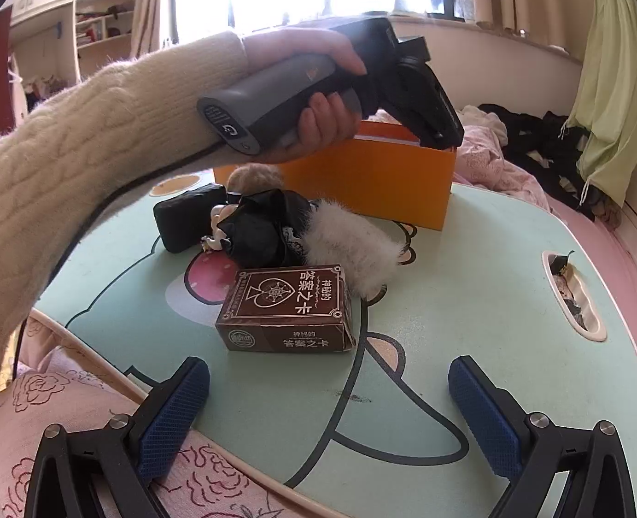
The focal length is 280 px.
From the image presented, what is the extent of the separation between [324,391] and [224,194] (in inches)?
6.44

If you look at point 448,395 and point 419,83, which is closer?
point 448,395

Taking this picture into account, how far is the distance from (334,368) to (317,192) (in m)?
0.147

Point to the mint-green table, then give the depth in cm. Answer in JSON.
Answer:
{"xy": [468, 334], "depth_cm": 12.7}

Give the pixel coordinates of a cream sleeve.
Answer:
(53, 173)

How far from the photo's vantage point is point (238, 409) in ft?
0.331

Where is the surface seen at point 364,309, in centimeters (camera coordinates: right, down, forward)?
(2.4, 2.6, 14.6)

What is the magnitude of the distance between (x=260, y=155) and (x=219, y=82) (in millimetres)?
42

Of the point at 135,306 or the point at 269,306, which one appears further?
the point at 135,306

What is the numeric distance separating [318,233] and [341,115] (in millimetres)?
71

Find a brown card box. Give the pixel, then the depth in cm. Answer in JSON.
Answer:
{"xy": [288, 306], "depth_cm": 12.0}

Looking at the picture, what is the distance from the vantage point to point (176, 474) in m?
0.069

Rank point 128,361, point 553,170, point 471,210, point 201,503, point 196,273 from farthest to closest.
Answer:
1. point 553,170
2. point 471,210
3. point 196,273
4. point 128,361
5. point 201,503

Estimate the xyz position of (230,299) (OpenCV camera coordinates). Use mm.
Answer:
(-42, 19, 129)

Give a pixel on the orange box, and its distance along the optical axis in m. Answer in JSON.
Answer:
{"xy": [376, 182], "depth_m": 0.202}

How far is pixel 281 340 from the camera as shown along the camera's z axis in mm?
118

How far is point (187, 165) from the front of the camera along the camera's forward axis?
0.396ft

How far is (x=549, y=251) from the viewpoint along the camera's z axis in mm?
186

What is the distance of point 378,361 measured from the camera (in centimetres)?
11.9

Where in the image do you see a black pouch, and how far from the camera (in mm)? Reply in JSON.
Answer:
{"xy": [187, 216], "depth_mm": 196}

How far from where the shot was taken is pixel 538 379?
0.098 m

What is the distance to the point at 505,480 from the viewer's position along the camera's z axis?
0.064 m
